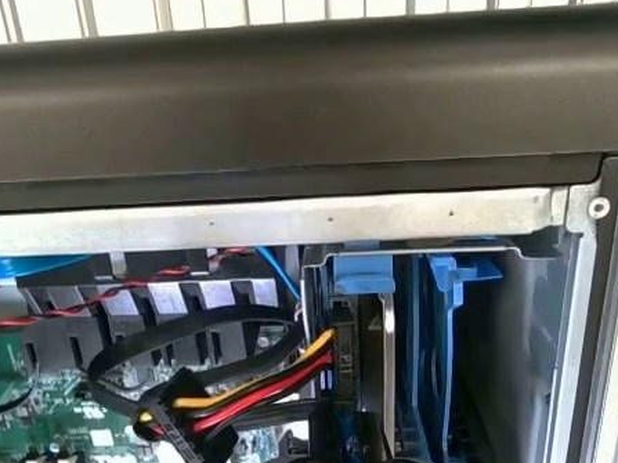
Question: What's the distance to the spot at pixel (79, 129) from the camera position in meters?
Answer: 0.126 metres.

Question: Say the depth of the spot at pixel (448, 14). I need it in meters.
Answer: 0.126 metres.

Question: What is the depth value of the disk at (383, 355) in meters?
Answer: 0.162 metres.

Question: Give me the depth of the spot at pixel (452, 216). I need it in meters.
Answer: 0.129 metres.

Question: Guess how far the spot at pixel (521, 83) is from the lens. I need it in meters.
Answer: 0.119 metres.

